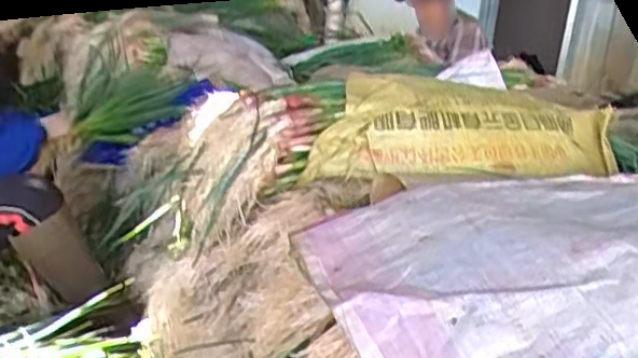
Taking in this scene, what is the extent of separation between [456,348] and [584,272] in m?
0.127

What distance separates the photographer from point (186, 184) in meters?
0.961

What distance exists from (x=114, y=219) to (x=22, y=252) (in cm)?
19.9

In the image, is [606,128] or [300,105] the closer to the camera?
[300,105]

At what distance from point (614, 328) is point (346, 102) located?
47.8 cm

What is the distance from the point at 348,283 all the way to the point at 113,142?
126.6 centimetres

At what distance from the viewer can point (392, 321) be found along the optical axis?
52.6cm

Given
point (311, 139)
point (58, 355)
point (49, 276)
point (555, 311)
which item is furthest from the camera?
point (49, 276)

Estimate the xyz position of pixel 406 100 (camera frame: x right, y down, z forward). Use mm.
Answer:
(118, -105, 904)

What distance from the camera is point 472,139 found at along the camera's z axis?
0.914 metres

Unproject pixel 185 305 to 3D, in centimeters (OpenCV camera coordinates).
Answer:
(-19.7, 18.8, 99.9)

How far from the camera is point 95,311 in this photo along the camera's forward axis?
1.204 m

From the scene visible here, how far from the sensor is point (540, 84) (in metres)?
1.945

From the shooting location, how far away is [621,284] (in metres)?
0.530

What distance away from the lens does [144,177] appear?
157.0 cm

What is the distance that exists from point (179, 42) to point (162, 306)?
849mm

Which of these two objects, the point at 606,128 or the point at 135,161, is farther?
the point at 135,161

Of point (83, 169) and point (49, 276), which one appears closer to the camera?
point (49, 276)

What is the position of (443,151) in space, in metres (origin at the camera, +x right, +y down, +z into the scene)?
(0.167, -0.037, 0.904)

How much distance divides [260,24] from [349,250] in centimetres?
222.3

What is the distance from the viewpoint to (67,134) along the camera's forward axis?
63.39 inches

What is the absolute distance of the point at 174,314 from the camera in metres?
1.003

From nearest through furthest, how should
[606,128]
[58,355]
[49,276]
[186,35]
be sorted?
1. [606,128]
2. [58,355]
3. [49,276]
4. [186,35]
